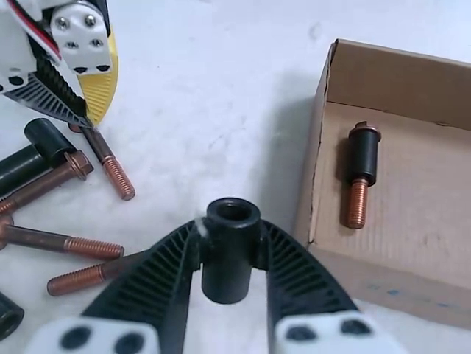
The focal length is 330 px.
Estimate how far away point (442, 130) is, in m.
0.242
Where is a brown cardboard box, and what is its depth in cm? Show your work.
Pixel: (406, 263)
Edge pixels: (379, 304), (415, 54)
Size in pixels = √((415 − 379)² + (304 − 54)²) = 253 px
Real size ≈ 14.9 cm
Depth = focal length × real size ÷ size in pixels = 330 × 14.9 ÷ 253 = 19.4 cm
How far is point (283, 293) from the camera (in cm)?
9.0
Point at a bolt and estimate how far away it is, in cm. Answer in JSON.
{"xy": [81, 279], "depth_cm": 16.8}
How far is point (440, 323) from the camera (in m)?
0.171
